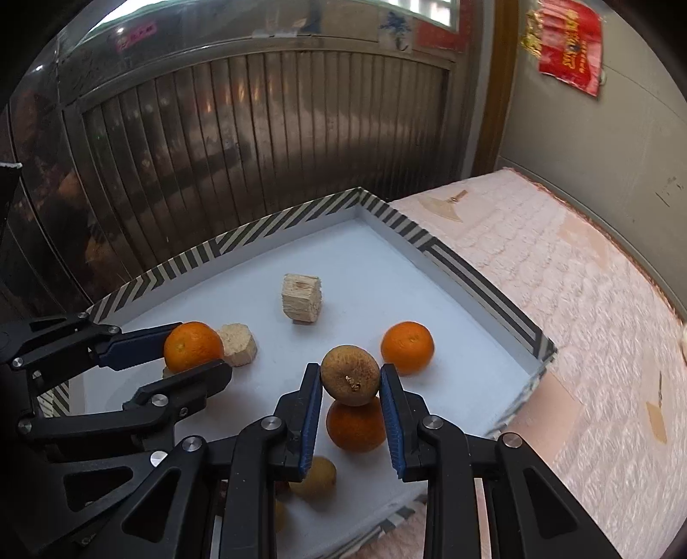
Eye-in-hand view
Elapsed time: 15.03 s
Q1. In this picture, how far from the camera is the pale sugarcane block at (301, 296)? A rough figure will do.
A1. Depth: 16 centimeters.

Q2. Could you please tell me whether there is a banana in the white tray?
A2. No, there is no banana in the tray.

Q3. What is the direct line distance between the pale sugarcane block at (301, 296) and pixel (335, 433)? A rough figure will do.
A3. Close to 8 centimeters.

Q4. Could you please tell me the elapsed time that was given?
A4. 15.03 s

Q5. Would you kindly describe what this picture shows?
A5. A black gripper holds a round brown item above a white tray containing small orange fruits, other round brown items and pale blocks, while another black gripper at the left holds an orange fruit.

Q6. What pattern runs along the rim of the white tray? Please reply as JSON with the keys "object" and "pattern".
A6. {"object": "tray rim", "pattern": "stripes"}

